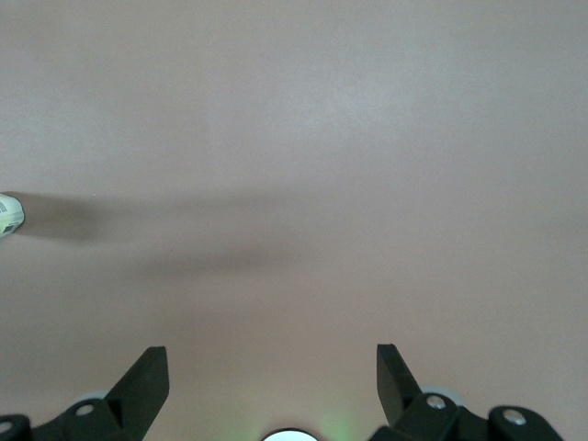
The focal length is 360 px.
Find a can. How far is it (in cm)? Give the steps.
Location: (7, 216)
Opposite edges: (12, 197), (12, 232)
Apparent span = 232 - 197 = 35 px
Actual span ≈ 6.0 cm
Distance from the camera = focal length × actual span / apparent span = 360 × 6.0 / 35 = 61.7 cm
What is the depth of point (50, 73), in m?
0.56
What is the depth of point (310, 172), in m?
0.60
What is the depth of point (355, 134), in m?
0.59
